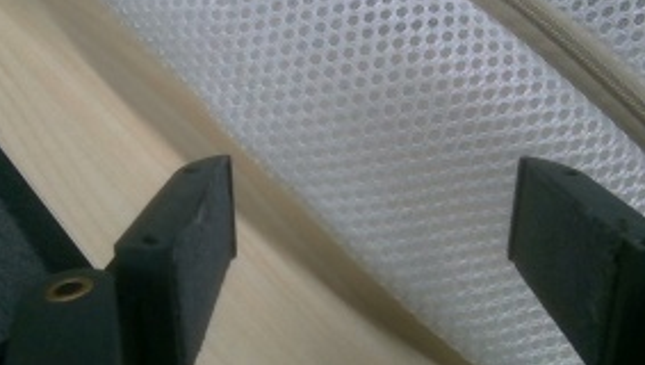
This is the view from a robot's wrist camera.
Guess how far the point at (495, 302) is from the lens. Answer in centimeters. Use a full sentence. The distance between the lens and the point at (495, 302) is 12 cm.
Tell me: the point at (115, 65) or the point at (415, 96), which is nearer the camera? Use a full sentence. Of the point at (115, 65) and the point at (415, 96), nearest the camera position is the point at (415, 96).
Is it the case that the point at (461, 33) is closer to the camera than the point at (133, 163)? yep
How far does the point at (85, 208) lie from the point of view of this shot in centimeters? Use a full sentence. The distance from the camera to the point at (85, 208) comes out to 16 cm.
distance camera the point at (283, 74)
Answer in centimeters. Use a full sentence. Along the camera's viewing axis, the point at (283, 74) is 12 cm out.
